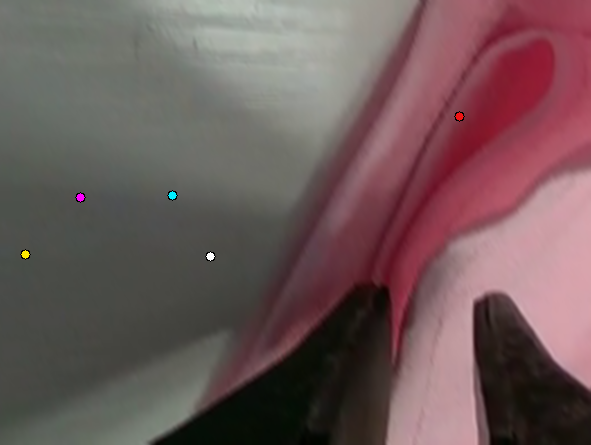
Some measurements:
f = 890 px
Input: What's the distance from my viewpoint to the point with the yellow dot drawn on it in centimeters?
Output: 11.3 cm
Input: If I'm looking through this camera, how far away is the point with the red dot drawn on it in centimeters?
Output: 14.2 cm
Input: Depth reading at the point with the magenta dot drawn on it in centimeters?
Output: 11.3 cm
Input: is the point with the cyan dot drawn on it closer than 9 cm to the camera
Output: no
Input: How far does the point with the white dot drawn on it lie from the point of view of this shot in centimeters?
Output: 13.3 cm
